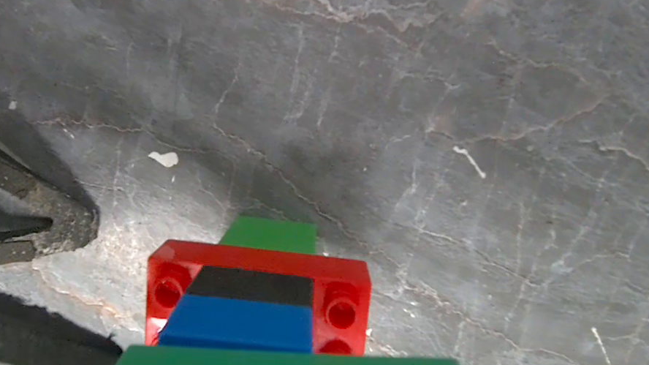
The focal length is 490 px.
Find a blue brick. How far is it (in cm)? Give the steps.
Location: (226, 323)
Opposite edges: (169, 319), (312, 326)
Size in pixels = √((312 - 169)² + (326 - 319)²) = 143 px
Physical size ≈ 3.1 cm
Distance from the camera = focal length · physical size / size in pixels = 490 · 3.1 / 143 = 10.6 cm
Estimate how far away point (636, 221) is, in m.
0.180
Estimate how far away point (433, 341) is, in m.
0.196
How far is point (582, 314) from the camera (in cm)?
18.8
